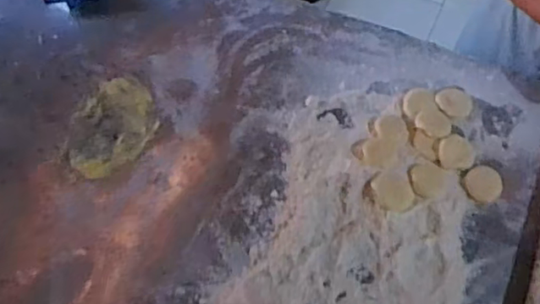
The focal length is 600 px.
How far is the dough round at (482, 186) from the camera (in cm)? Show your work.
Edge pixels: (462, 184), (502, 184)
Actual span ≈ 5.4 cm
Apparent span = 502 - 462 = 40 px
Depth = focal length · actual span / apparent span = 600 · 5.4 / 40 = 81.0 cm
